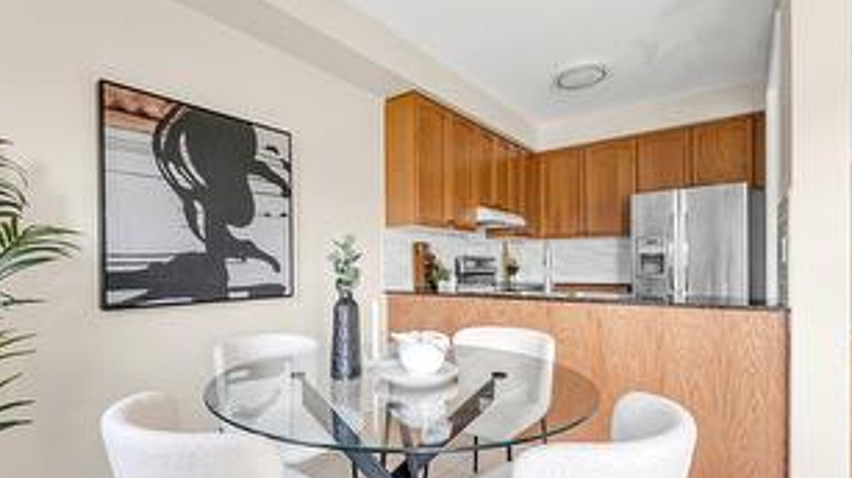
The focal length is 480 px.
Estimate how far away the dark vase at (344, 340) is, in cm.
175.7
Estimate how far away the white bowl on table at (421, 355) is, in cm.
167.4
